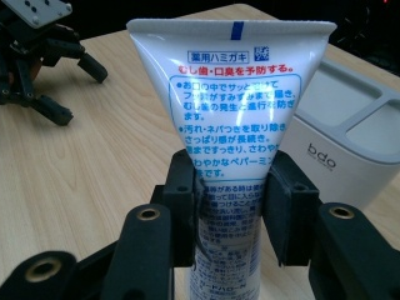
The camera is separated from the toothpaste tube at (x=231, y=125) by 0.08 m.
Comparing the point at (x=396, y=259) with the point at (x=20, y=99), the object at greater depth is the point at (x=20, y=99).
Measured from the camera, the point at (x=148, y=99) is 0.37 m away.
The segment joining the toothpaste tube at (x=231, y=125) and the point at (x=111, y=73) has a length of 0.38 m.
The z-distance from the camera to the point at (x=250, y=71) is 0.08 m.
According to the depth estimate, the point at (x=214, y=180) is 0.09 m from the camera.
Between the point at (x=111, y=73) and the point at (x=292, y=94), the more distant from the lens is the point at (x=111, y=73).
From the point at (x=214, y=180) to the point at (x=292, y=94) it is 0.04 m.
